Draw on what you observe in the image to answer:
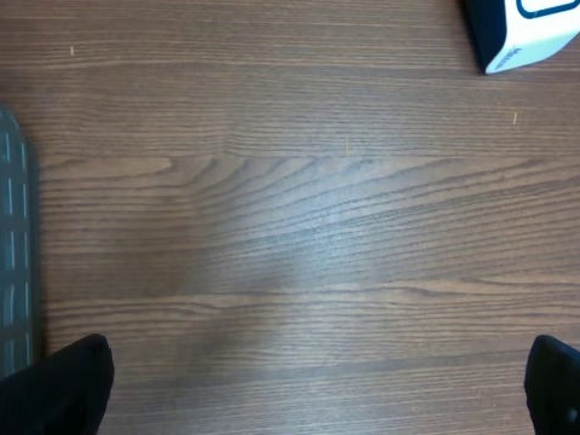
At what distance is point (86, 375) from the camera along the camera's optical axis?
0.285ft

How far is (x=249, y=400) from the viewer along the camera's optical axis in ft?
1.140

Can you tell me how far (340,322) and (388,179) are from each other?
143mm

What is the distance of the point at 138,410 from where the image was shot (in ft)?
1.111

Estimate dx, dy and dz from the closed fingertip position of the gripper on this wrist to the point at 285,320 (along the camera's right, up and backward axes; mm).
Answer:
(-8, -59, -261)

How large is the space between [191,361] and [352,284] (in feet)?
0.518

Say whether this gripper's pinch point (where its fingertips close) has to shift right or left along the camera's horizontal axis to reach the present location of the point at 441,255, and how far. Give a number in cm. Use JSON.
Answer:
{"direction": "right", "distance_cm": 14.3}

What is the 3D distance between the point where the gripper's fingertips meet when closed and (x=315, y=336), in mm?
273

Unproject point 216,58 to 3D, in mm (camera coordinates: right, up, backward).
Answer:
(-67, 148, -369)

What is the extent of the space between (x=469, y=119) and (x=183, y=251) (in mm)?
309

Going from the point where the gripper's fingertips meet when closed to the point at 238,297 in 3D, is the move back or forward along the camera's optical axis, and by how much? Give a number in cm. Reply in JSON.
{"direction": "forward", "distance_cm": 25.9}

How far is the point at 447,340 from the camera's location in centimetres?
36.8

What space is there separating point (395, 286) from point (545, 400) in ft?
0.963

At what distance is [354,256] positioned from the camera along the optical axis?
36.6 centimetres

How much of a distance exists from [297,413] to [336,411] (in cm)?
3.5

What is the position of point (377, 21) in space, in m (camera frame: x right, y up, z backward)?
(0.088, 0.197, -0.388)

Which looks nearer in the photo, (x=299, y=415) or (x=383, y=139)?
(x=299, y=415)

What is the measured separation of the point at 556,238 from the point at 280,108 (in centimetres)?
31.1

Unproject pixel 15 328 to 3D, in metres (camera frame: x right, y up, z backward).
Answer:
(-0.186, -0.075, -0.276)

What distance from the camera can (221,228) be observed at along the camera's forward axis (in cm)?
35.7

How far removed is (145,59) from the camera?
36.3 cm

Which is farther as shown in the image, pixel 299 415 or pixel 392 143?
pixel 392 143

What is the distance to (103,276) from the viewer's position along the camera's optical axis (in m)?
0.345

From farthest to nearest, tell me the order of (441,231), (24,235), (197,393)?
(441,231) > (197,393) > (24,235)

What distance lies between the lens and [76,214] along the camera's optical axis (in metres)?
0.347

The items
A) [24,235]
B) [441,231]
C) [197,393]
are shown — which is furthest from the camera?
[441,231]

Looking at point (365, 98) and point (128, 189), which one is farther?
point (365, 98)
